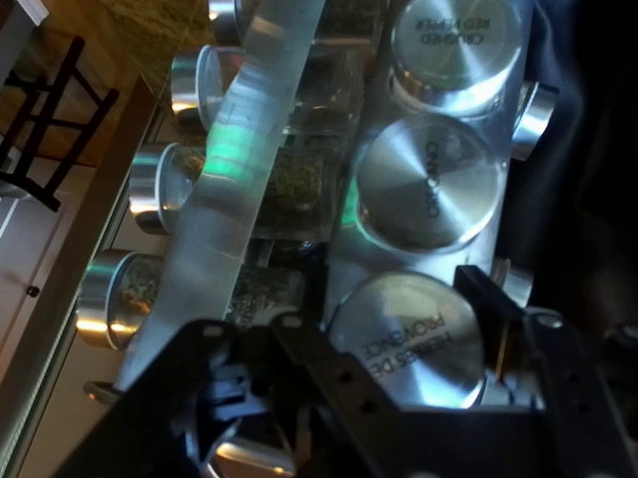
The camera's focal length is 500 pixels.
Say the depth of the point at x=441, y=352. approx. 137 millimetres
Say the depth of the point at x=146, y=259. approx. 195 millimetres
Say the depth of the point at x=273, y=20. approx. 216 millimetres
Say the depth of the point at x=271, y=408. approx. 120 millimetres
